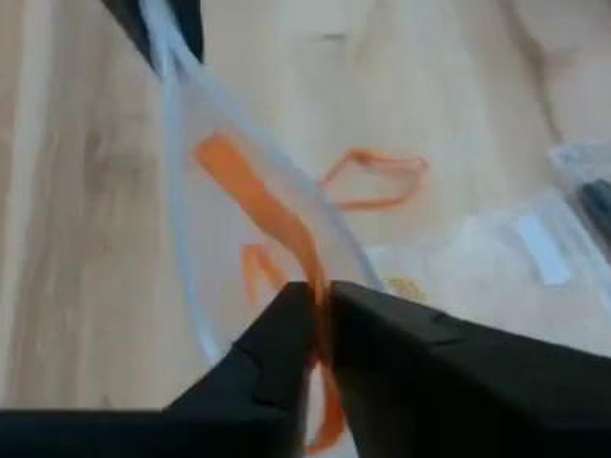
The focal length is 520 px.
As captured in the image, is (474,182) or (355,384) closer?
(355,384)

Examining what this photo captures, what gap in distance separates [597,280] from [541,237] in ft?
0.132

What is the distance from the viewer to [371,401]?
7.9cm

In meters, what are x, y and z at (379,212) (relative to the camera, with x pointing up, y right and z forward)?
(0.010, 0.045, 0.322)

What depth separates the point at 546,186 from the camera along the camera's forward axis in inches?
13.59

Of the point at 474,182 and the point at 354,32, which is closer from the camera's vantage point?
the point at 474,182

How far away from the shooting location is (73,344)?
0.269 m

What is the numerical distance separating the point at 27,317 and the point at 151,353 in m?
0.071

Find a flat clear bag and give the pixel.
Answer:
(471, 260)

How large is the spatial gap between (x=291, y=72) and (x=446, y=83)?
108 mm

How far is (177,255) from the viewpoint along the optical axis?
0.965ft

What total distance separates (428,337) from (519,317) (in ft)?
0.871

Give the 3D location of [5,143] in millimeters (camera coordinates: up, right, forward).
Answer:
(52, -185, 302)

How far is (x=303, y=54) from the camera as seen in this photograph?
13.96 inches

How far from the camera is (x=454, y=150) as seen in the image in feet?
1.132

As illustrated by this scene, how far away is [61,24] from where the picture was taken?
0.336 m

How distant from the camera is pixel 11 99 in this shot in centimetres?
31.2

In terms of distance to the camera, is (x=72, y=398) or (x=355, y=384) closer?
(x=355, y=384)
